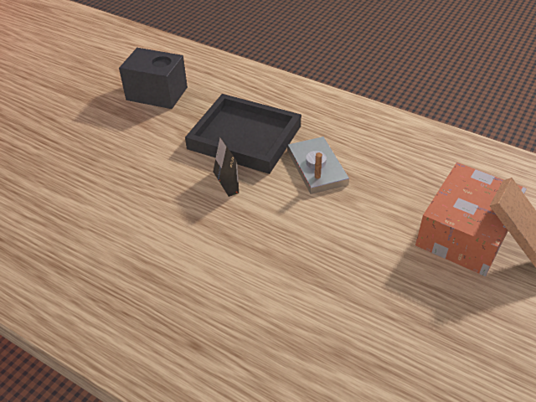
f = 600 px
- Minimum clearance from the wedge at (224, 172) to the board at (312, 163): 78 mm
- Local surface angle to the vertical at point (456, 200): 90°
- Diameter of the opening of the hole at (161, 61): 27 mm
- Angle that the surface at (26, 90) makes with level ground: 0°
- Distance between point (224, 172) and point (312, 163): 105 mm
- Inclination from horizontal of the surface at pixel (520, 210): 42°
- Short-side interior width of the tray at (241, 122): 83 mm
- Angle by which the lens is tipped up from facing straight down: 44°
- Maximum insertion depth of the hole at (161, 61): 5 mm
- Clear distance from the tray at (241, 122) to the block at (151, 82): 60 mm
